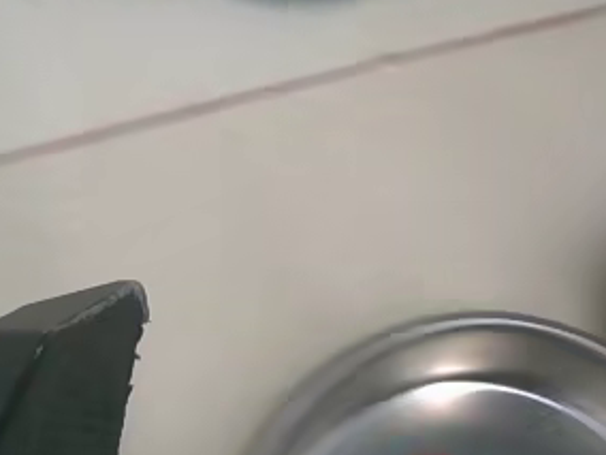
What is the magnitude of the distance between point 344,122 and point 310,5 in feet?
0.20

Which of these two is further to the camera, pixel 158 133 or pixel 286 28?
pixel 286 28

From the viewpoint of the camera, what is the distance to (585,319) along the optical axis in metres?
0.21

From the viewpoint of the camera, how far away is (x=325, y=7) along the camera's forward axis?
29.7 centimetres

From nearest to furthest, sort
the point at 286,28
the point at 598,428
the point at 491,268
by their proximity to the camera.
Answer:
1. the point at 598,428
2. the point at 491,268
3. the point at 286,28

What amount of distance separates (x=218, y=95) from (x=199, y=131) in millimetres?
17

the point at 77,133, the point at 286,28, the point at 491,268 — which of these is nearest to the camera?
the point at 491,268

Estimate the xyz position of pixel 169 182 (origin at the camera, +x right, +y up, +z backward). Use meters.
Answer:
(-0.037, 0.012, -0.240)

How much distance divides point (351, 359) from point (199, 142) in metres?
0.09

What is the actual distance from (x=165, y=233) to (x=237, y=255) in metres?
0.02

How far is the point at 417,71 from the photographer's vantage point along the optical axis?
0.901 feet

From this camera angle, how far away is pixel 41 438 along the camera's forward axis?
73 millimetres

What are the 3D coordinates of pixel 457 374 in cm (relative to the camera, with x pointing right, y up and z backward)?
(3.6, -3.4, -19.4)

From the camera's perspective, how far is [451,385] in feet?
0.63

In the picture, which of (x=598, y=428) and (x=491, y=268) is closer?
(x=598, y=428)

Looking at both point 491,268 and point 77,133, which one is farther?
point 77,133

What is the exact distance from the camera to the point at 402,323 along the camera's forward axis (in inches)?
8.15

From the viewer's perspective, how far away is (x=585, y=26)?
0.29m

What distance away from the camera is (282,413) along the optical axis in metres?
0.18

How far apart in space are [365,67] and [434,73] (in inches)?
0.88

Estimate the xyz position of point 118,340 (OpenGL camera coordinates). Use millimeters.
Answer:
(-20, -12, -94)

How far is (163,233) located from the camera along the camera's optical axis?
0.745ft

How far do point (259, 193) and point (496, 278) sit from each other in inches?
2.73
